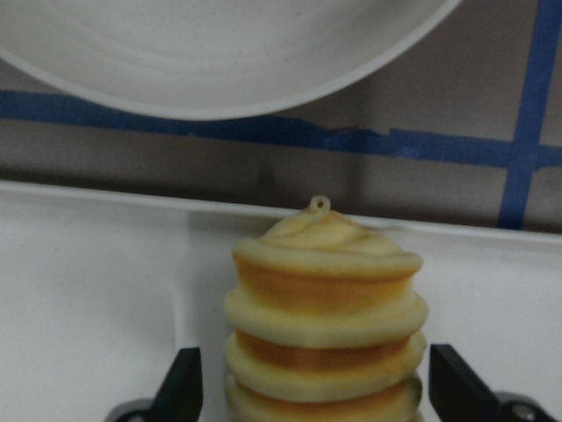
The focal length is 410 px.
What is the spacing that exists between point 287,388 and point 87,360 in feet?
0.301

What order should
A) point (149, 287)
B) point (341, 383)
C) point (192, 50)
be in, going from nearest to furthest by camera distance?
point (341, 383), point (192, 50), point (149, 287)

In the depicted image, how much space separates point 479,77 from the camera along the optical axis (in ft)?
0.476

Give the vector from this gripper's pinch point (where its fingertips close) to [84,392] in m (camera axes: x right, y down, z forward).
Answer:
(-0.091, 0.015, 0.002)

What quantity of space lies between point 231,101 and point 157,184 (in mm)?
47

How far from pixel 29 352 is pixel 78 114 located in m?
0.094

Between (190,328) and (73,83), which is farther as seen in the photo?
(190,328)

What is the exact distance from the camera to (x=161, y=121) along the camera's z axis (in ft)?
0.474

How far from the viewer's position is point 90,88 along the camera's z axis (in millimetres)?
117

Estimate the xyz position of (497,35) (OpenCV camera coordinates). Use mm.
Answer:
(75, -61, 142)

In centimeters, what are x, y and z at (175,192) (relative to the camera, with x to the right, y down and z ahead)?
(-3.9, -0.7, 15.0)

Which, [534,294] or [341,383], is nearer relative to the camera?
[341,383]

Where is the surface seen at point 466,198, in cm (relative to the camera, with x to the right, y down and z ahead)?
(6.9, -0.5, 15.3)

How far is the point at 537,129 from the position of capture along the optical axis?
0.149 m

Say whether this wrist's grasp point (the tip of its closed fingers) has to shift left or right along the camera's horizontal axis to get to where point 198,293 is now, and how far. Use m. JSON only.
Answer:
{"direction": "left", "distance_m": 0.044}

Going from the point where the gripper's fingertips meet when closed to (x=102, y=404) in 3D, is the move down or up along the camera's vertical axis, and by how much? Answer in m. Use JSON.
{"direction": "down", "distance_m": 0.020}

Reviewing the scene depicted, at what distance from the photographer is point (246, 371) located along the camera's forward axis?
11.9cm

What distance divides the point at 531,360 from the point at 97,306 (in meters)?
0.172

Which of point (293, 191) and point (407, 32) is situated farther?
point (293, 191)

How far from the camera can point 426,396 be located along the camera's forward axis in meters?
0.166

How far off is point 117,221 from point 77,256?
2.0cm

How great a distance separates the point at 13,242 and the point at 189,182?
68mm

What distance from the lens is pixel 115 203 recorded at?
0.146 meters

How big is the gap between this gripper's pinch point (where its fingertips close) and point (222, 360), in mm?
35

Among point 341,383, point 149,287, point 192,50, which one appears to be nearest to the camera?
point 341,383

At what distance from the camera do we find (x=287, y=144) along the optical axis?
0.148 meters

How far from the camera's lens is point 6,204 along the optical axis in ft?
0.477
